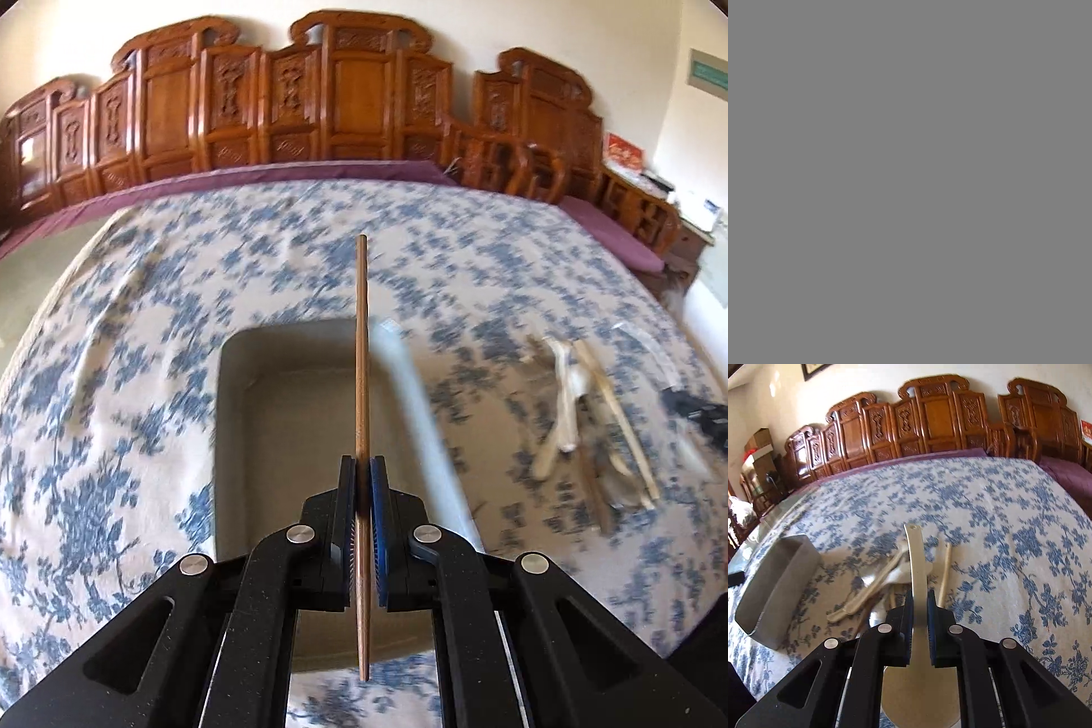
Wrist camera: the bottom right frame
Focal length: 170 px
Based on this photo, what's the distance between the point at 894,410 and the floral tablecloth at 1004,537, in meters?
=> 1.298 m.
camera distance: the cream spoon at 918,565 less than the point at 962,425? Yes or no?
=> Yes.
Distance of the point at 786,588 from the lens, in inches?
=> 8.2 in.
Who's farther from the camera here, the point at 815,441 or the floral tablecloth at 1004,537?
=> The point at 815,441.
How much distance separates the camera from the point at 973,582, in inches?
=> 7.6 in.
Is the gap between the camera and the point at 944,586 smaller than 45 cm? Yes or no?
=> Yes.
